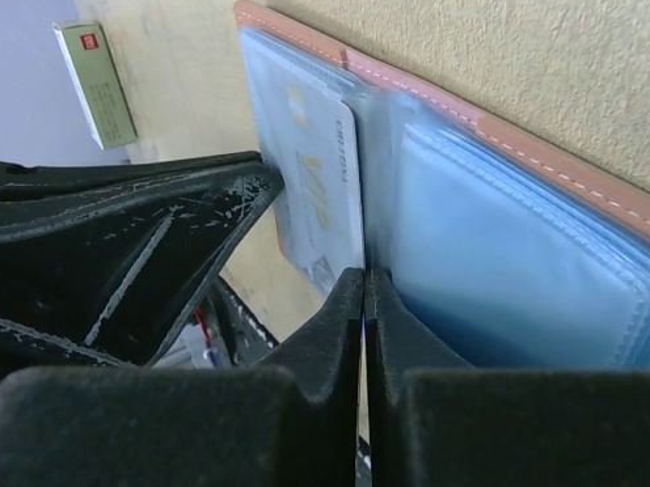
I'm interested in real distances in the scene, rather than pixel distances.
est. distance pixel [64, 443] to pixel [261, 54] - 5.3 inches
distance camera to pixel [578, 269] - 3.1 inches
pixel [3, 376] distance to camera - 6.4 inches
pixel [64, 443] depth from viewpoint - 1.3 inches
sensor-to-pixel [490, 297] distance - 4.0 inches
farther one between pixel [577, 269] and pixel [261, 54] - pixel [261, 54]
Euclidean pixel [577, 269]–pixel [3, 376] - 6.4 inches
distance from camera to pixel [528, 267] - 3.5 inches
